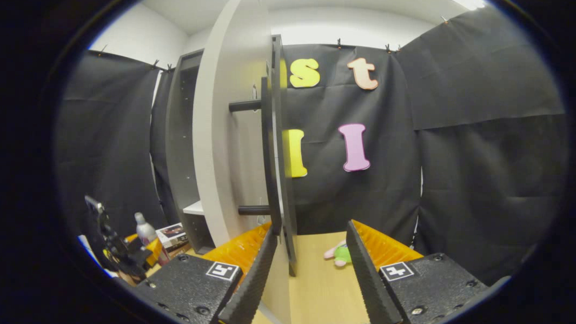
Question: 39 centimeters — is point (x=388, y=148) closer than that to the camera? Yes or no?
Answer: no

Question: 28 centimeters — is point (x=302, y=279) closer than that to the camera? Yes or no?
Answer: no

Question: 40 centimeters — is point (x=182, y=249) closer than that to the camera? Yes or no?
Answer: no

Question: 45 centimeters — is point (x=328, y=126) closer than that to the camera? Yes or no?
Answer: no

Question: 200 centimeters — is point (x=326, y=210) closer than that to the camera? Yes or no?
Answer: yes

